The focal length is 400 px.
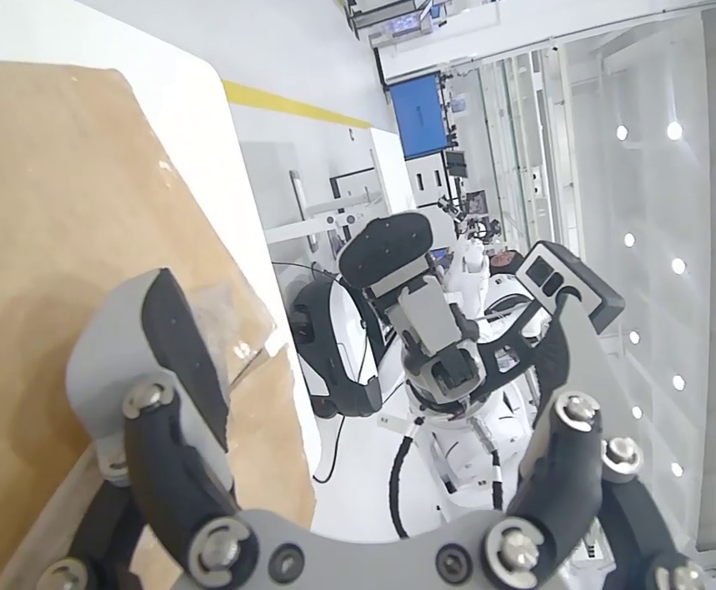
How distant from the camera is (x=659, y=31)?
4401mm

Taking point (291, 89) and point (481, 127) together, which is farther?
point (481, 127)

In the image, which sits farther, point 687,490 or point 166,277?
point 687,490

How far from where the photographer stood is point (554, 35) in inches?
175.20

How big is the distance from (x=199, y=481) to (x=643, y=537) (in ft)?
0.256

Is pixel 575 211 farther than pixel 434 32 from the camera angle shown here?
Yes

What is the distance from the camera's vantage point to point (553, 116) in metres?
5.793

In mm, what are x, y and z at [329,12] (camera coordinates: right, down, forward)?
(-269, -2618, 3559)

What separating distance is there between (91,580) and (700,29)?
6.120m

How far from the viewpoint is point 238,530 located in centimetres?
6.0

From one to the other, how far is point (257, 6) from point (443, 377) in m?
2.667

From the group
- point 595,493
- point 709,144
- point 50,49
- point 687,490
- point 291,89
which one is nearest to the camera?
point 595,493

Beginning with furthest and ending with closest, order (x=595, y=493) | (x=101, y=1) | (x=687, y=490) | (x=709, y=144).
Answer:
(x=687, y=490)
(x=709, y=144)
(x=101, y=1)
(x=595, y=493)

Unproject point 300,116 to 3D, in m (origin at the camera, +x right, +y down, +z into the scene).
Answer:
(-0.393, -1.227, 2.692)

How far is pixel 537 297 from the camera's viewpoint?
27.5 centimetres

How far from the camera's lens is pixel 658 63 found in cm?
456.5

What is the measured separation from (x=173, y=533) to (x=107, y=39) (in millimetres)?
451

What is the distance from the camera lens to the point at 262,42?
2.238m

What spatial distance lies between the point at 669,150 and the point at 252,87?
531.9 cm

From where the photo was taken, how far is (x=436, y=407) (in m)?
0.302

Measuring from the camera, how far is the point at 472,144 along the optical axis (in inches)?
249.13

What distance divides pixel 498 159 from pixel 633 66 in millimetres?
2146

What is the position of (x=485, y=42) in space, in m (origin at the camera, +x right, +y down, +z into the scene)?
(1.595, -3.183, 4.781)
